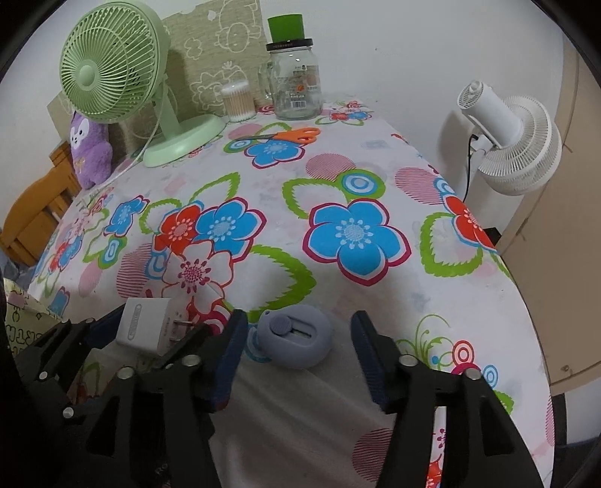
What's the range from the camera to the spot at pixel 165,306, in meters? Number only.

0.126

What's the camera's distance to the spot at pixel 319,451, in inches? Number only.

3.5

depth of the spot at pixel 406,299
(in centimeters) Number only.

13.6

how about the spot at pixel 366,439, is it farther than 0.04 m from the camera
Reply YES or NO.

YES

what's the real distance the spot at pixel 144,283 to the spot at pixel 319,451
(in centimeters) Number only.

18.5

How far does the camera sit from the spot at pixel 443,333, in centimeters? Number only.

11.8

